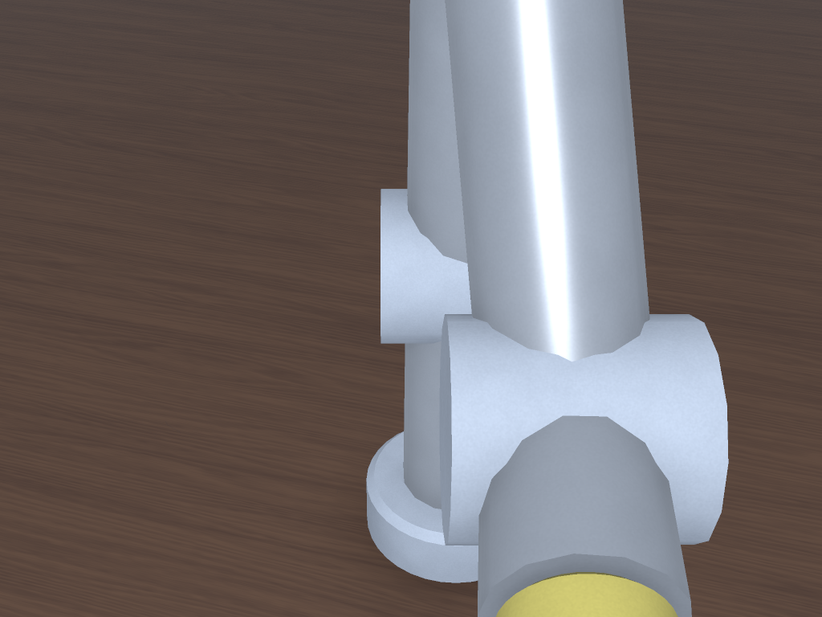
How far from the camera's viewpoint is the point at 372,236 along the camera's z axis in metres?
0.799

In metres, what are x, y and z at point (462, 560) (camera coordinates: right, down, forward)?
(0.026, 0.124, 0.510)

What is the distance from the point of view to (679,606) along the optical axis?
0.829 feet

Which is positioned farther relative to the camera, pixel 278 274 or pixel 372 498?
pixel 278 274

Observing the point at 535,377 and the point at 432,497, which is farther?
the point at 432,497

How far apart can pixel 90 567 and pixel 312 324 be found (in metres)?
0.234

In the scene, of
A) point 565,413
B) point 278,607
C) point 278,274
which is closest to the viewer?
point 565,413

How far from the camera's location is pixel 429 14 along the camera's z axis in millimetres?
370

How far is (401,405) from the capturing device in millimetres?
637

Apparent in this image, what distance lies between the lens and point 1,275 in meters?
0.749

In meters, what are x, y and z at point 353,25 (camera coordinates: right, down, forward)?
(-0.065, -0.322, 1.177)

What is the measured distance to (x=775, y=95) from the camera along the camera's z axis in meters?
1.032

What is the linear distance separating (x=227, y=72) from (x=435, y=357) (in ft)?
2.230

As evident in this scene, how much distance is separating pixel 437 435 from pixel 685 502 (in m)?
0.215

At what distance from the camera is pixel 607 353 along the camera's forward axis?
0.290 m

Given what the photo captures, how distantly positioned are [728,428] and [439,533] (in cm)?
21.6

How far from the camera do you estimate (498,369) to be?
286 mm

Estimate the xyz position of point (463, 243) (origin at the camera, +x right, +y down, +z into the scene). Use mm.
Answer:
(22, -27, 425)

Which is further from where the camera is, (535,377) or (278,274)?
(278,274)

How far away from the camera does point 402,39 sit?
1.142 meters

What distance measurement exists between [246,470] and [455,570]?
5.61 inches

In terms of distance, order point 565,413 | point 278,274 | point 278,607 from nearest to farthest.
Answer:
point 565,413, point 278,607, point 278,274

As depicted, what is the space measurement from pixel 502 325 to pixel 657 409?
4.9 cm
